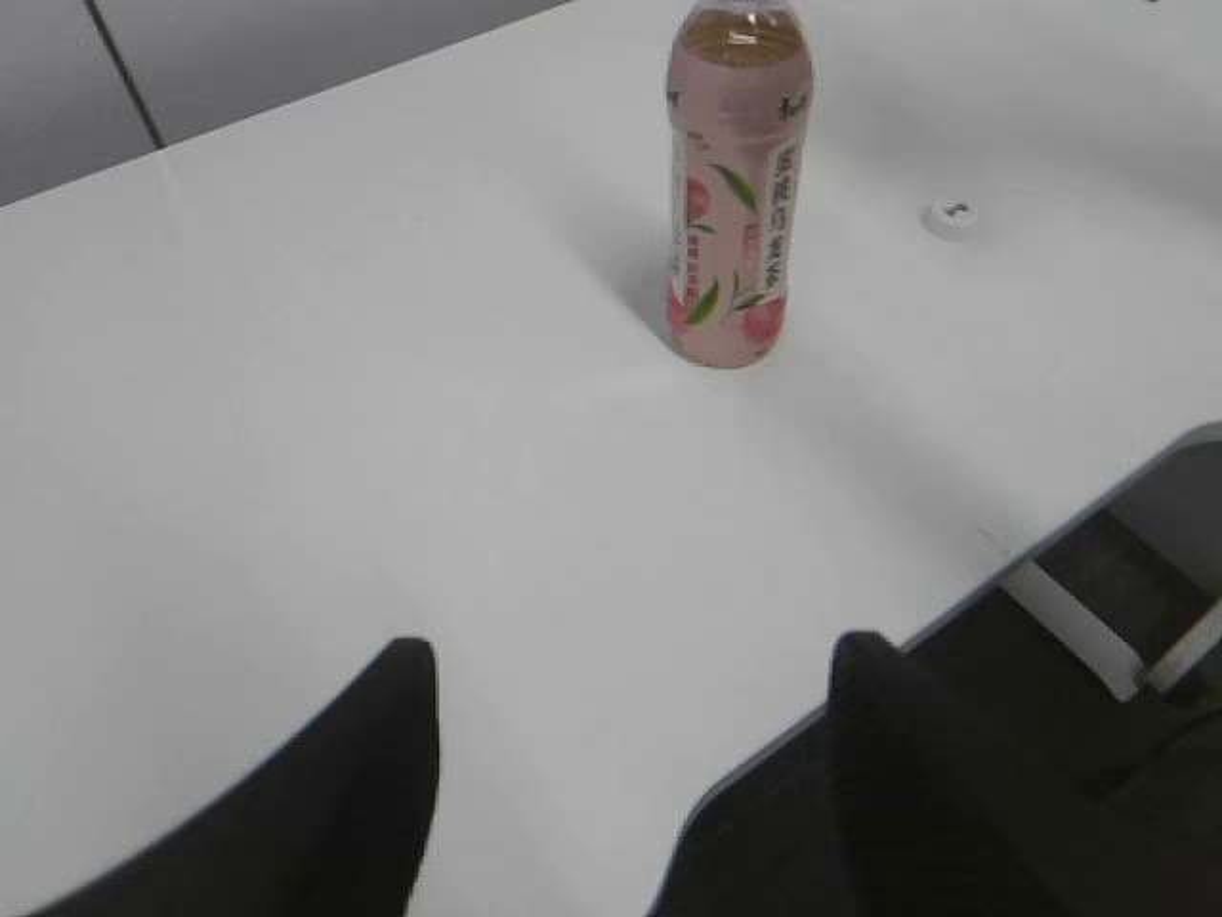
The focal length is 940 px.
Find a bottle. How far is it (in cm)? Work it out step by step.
Pixel: (739, 81)
Endpoints: (673, 184), (797, 184)
Size in the image = 797 − 673 = 124 px
True size ≈ 5.5 cm
Distance from the camera = focal length × true size ÷ size in the image = 940 × 5.5 ÷ 124 = 41.7 cm
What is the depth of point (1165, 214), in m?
0.560
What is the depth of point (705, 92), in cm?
38.9
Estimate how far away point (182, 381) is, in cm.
50.9
